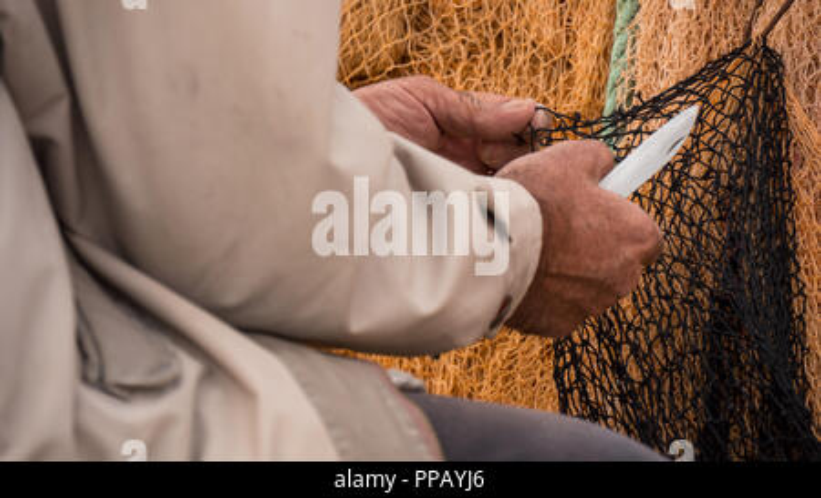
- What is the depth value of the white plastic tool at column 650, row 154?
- 69.2 centimetres
